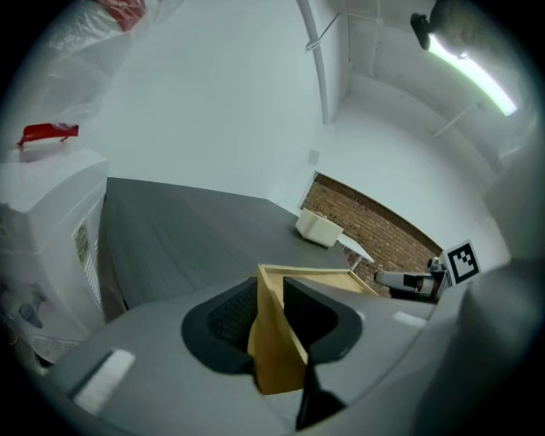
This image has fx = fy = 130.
dist point 297,157 to point 301,174, in metres? Roughly is fine. Reply in plain English. Answer: In the real scene, point 297,157 and point 301,174 are separated by 0.5 metres, point to point.
how far is it point 348,135 to point 284,162
I need it in metres. Roughly is fine. Reply in plain English. Answer: Measured point to point, point 348,135 and point 284,162 are 1.3 metres apart.
Tell me the distance from the viewpoint to point 301,174. I need it in metres. Roughly is fine. Reply in plain English. Answer: The distance from the camera to point 301,174 is 1.8 metres.
Quick one: depth of point 318,113, in metres? Roughly is fine. Reply in plain English. Answer: Point 318,113 sits 1.2 metres from the camera.
Point 350,121 is how far from the camera, in metres? Roughly is fine. Reply in plain English. Answer: Point 350,121 appears at a camera distance of 1.5 metres.
From where this photo was taken, how far away is point 284,162, in metres? Roughly is fine. Reply in plain English. Answer: The depth of point 284,162 is 1.2 metres.
Check: point 348,135 nearer than 0.83 metres to camera? Yes or no? Answer: no
